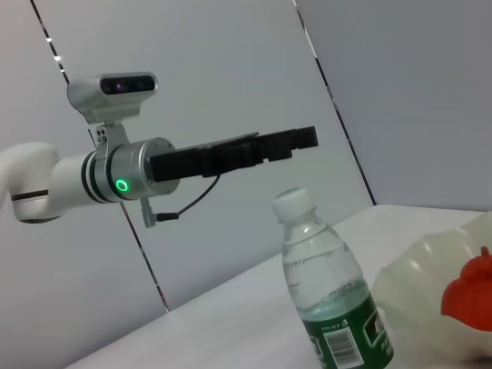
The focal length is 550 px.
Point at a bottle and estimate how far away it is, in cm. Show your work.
Position in the image: (327, 284)
Endpoints: (292, 296), (361, 269)
Apparent size = √((361 − 292)² + (296 − 269)²) = 74 px
True size ≈ 6.0 cm
Distance from the camera = focal length × true size ÷ apparent size = 550 × 6.0 ÷ 74 = 44.6 cm
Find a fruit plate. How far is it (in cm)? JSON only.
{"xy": [409, 287], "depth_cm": 52.7}
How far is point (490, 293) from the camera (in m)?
0.424
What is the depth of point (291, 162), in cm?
97.5
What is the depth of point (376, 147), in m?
0.935
